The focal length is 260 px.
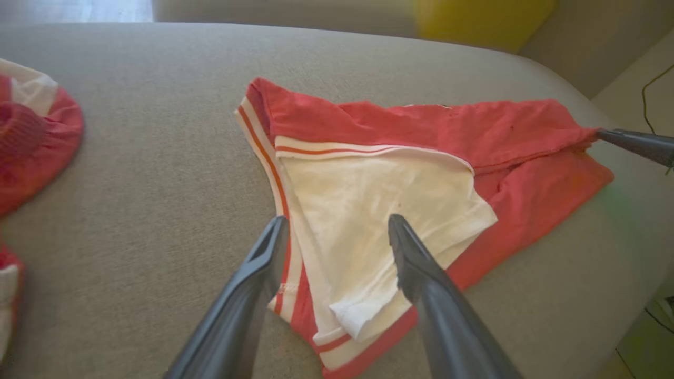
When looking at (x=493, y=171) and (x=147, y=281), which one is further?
(x=493, y=171)

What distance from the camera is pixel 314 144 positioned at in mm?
178

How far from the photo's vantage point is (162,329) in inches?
4.85

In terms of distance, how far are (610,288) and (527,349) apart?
0.15 metres

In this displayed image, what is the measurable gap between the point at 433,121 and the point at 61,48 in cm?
33.2

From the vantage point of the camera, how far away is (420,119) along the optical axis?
0.759 ft

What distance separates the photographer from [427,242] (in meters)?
0.17

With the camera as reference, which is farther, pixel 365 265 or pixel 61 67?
pixel 61 67

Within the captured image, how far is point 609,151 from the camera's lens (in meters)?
0.38

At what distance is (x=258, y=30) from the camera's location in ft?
0.98

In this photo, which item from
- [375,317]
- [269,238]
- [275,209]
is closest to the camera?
[269,238]

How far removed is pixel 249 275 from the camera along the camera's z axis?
0.242ft

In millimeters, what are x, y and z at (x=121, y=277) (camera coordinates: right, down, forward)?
(-111, 40, 129)

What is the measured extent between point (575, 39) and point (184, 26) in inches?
34.03

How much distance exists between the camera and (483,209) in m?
0.18

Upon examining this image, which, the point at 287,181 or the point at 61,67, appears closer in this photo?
the point at 287,181

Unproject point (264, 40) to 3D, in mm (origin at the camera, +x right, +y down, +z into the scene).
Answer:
(-80, -178, 283)

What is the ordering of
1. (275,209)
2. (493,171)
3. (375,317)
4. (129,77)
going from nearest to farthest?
(375,317), (275,209), (129,77), (493,171)

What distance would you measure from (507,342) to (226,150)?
243 millimetres

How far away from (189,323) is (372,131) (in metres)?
0.17

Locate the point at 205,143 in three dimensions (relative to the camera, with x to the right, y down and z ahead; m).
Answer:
(-0.094, -0.041, 0.183)

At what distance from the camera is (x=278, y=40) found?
28.8 centimetres

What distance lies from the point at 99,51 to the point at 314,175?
0.745 ft
